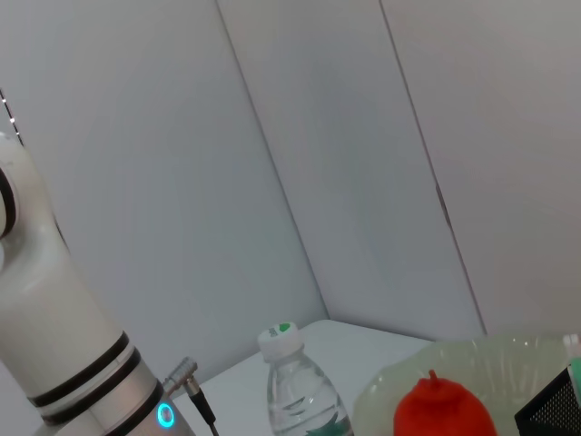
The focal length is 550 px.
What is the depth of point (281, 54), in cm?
81.7
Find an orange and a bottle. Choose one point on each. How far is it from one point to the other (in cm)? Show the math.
Orange: pixel (445, 411), depth: about 46.5 cm
Bottle: pixel (295, 391), depth: about 41.2 cm
Difference across the image: about 13.0 cm
Depth difference = 46.5 - 41.2 = 5.3 cm
Straight-line distance = sqrt(difference across the image^2 + depth difference^2) = sqrt(13.0^2 + 5.3^2) = 14.0 cm
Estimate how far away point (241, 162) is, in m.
0.948
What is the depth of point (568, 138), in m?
0.467
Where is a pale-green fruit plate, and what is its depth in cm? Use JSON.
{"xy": [517, 357], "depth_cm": 55.3}
